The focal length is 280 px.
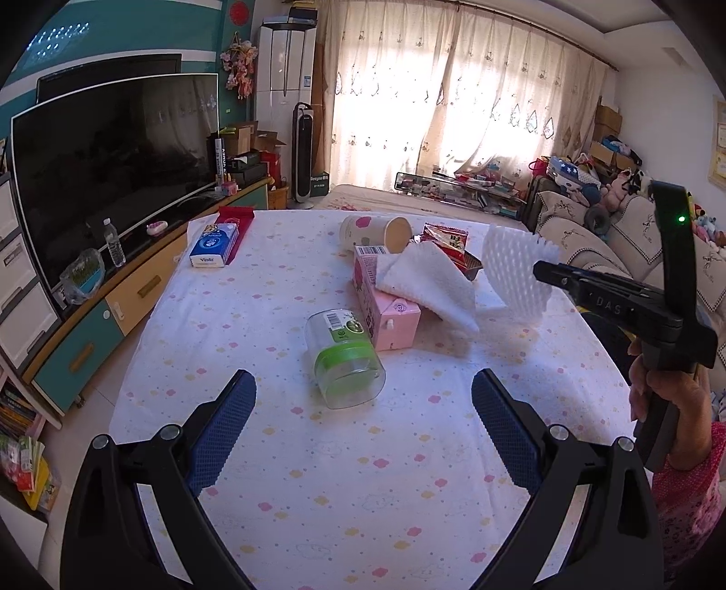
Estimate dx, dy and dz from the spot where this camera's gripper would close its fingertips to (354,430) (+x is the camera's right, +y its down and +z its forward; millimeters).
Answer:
(-4, 68, 73)

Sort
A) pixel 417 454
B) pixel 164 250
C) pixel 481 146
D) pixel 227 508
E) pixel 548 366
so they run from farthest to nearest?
pixel 481 146 → pixel 164 250 → pixel 548 366 → pixel 417 454 → pixel 227 508

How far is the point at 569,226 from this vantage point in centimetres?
152.4

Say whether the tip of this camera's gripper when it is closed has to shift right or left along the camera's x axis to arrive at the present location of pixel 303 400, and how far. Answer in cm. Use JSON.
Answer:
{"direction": "left", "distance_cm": 4.7}

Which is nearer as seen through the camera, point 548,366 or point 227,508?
point 227,508

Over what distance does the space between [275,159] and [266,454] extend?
2.338m

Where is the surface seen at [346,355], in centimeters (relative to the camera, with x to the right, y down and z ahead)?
(-1.0, 4.1, 20.2)

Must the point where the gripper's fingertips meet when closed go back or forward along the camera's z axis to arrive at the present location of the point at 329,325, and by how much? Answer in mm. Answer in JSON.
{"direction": "forward", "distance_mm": 93}

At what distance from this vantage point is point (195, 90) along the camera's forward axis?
117.6 cm

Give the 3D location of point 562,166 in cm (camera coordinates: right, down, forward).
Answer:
(168.3, -110.3, 168.2)

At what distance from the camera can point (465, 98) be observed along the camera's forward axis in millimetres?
2056

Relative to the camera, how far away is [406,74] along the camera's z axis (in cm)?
203.2

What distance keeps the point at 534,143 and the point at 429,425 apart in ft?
10.036

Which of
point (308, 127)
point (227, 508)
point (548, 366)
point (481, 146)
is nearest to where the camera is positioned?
point (227, 508)

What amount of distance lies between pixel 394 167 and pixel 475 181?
0.833 metres

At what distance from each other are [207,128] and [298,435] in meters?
2.071

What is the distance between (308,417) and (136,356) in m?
0.199

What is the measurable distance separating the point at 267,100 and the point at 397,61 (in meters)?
1.296

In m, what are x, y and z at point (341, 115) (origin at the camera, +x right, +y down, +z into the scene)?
(-0.194, -1.862, 2.393)

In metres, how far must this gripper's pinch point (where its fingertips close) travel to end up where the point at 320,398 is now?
0.110

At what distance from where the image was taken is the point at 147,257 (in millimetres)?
1050

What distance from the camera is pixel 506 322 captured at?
317mm

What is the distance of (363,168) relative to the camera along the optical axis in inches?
106.15

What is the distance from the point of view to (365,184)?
2.789 m

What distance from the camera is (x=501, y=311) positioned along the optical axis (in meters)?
0.333

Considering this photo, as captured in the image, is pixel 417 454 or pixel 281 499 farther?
pixel 417 454

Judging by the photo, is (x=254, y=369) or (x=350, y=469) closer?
(x=350, y=469)
